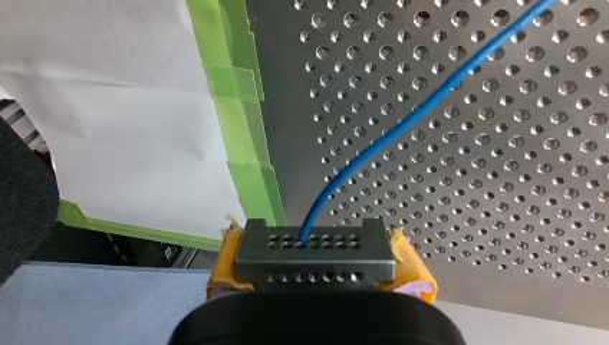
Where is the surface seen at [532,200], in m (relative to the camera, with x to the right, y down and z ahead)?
(0.159, 0.011, 0.306)

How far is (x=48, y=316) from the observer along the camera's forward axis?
0.549m

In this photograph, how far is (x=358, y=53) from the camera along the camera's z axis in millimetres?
270

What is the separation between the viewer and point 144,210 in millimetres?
482

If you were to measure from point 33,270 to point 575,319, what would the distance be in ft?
1.916

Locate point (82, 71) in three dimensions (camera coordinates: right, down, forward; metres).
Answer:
(-0.188, -0.095, 0.366)

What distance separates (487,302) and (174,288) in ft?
1.106

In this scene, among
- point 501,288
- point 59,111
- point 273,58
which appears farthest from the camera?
point 59,111

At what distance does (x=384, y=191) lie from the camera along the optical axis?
0.345 metres

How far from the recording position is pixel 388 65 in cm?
26.7

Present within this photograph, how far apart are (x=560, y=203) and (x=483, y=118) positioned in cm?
8.9

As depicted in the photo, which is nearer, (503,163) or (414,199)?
(503,163)

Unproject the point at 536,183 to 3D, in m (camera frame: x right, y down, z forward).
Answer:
(0.156, -0.001, 0.294)

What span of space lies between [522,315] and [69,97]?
1.524 feet

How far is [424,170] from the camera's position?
1.038ft

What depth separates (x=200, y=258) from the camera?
41.98 inches

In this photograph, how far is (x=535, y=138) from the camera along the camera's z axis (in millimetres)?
272

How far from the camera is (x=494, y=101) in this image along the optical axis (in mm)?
262

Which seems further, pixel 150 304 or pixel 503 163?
pixel 150 304

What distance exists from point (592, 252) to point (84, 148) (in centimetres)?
46.8

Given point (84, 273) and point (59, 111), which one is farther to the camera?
point (84, 273)

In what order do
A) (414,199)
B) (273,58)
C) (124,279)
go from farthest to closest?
(124,279) → (414,199) → (273,58)

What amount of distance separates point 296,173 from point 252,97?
7.7 cm
